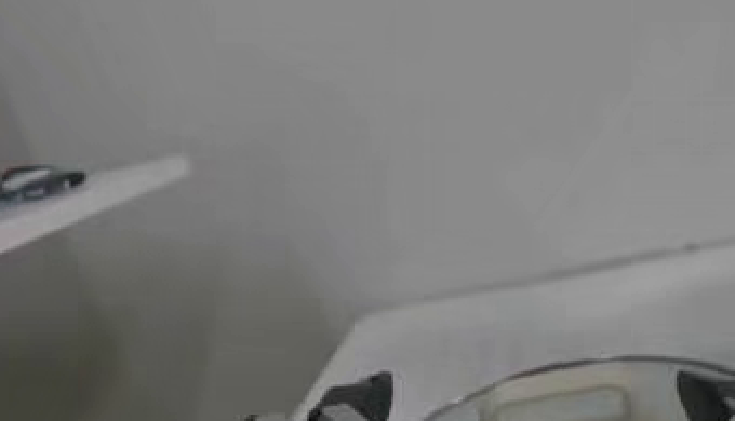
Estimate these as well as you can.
Guess how far the point at 234,257 is from the lens.
A) 210.2 cm
B) 130.5 cm
C) 338.6 cm
D) 81.0 cm
D

Guess how far the point at 377,363 is from the lens.
A) 63.5 cm
B) 23.9 cm
C) 39.0 cm
D) 14.7 cm
A

Guess how far the point at 682,204 is from the lens.
A) 144.3 cm
B) 66.3 cm
B

Guess how far the point at 156,219 is from the lens.
A) 292.3 cm
B) 82.4 cm
C) 155.2 cm
B

Guess how far the point at 409,335 is from the lens.
A) 127.9 cm
B) 67.4 cm
C) 242.7 cm
B

Guess how far the point at 122,57 is from the lens.
A) 78.6 cm
B) 52.1 cm
A

